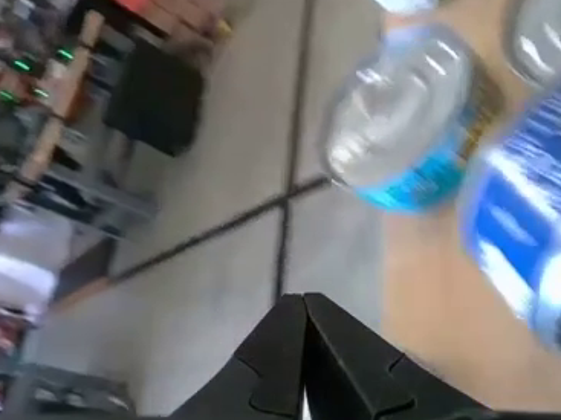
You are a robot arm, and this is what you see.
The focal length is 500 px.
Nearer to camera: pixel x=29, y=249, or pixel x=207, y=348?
That's pixel x=207, y=348.
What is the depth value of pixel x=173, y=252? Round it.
It's 2.9 m away.
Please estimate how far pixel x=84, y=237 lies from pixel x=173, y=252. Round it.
They're about 2.0 m apart.
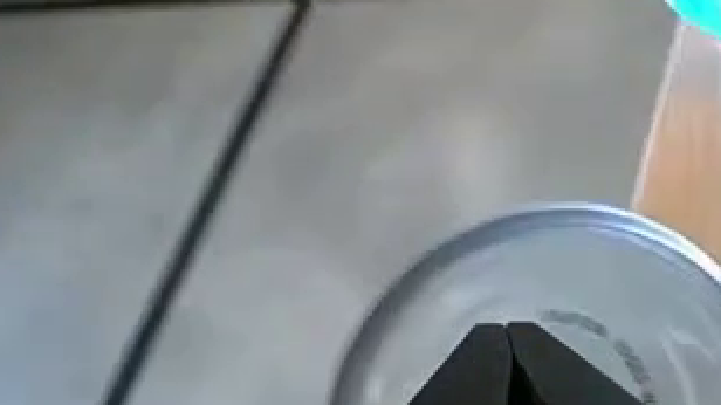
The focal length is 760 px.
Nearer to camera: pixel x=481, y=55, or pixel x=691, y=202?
That's pixel x=691, y=202.
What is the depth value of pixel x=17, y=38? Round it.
It's 2.8 m away.
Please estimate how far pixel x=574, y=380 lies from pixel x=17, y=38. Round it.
They're about 3.1 m apart.
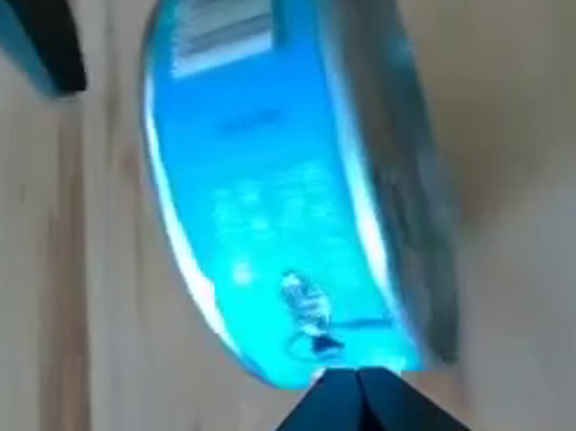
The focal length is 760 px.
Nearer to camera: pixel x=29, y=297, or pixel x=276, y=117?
That's pixel x=276, y=117.
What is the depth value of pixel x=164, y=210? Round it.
It's 0.1 m away.
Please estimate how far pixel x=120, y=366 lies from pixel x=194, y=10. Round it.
They're about 0.1 m apart.
